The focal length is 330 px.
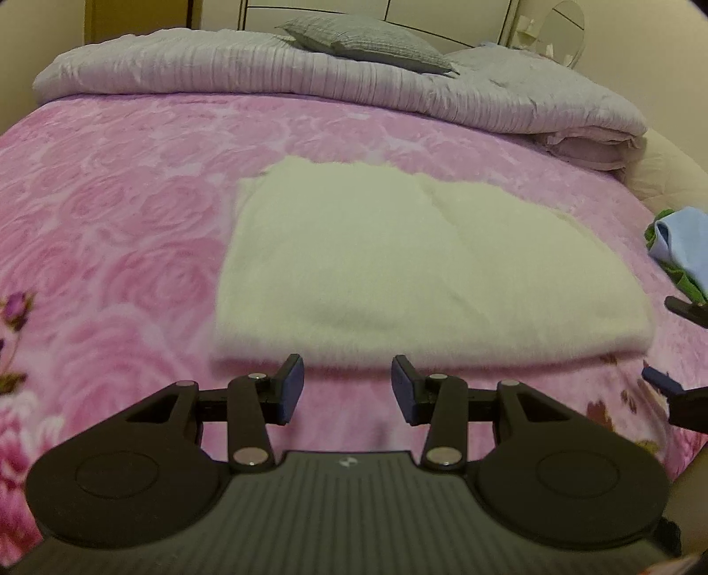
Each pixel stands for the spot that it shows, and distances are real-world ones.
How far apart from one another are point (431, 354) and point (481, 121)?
2.492 feet

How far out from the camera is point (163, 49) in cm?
54.1

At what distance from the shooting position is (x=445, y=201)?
354 millimetres

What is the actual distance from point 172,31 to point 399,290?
47.58 inches

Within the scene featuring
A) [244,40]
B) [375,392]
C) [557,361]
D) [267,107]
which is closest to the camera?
[375,392]

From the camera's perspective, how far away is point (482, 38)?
1.642 m

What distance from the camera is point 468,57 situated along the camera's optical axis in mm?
1043

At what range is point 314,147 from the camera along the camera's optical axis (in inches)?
18.51

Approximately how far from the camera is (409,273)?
0.231 meters

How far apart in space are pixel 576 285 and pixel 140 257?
1.306ft

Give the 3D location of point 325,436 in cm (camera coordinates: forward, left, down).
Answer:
(16.5, 1.2, 8.2)

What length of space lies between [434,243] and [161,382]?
22.8 centimetres

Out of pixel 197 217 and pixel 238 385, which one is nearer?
pixel 238 385

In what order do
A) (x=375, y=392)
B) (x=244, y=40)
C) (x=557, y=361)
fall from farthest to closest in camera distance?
(x=244, y=40)
(x=557, y=361)
(x=375, y=392)

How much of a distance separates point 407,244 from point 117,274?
238mm

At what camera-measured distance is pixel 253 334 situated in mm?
177

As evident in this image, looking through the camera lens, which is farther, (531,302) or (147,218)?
(147,218)

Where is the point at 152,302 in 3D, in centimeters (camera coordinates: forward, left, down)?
(21.1, 14.3, 1.3)

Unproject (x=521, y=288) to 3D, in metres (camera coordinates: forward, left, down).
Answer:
(0.243, -0.141, 0.003)

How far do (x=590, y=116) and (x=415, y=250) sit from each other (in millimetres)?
927

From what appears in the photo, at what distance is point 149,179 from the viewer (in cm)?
33.9

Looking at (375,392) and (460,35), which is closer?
(375,392)

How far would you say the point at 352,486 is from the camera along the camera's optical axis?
0.053m
